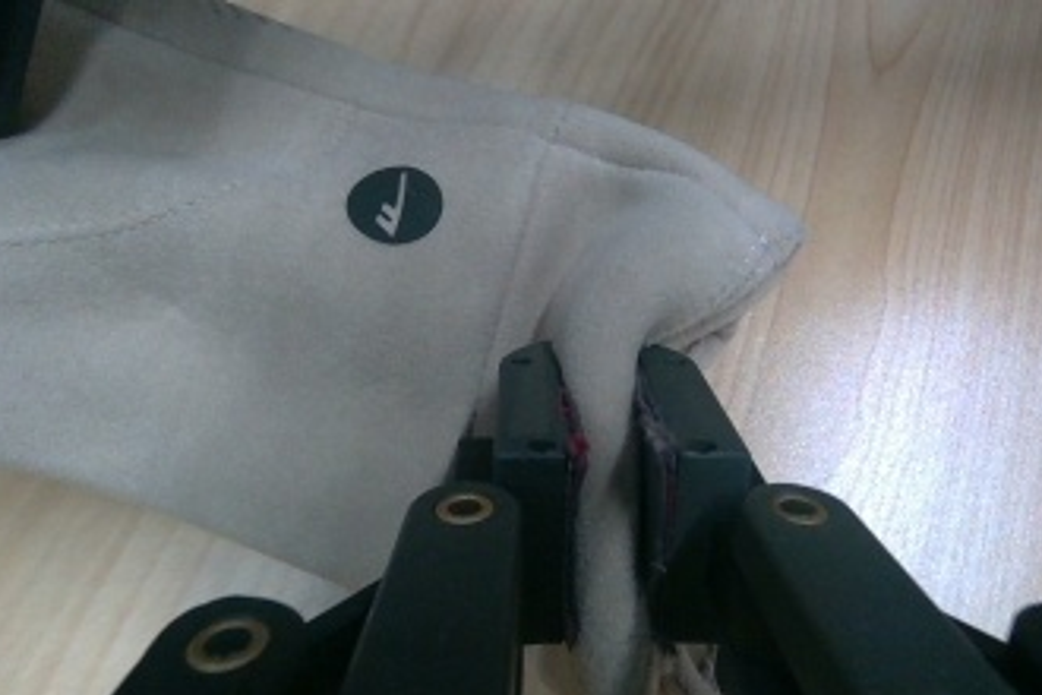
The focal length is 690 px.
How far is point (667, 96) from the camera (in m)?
0.179
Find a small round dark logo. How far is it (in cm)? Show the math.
Location: (396, 203)
Opposite edges: (348, 206), (440, 206)
Apparent size = 440 - 348 = 92 px
Real size ~ 1.9 cm
Depth = focal length * real size / apparent size = 690 * 1.9 / 92 = 14.2 cm
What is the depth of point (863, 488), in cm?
13.8
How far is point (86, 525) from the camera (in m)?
0.149
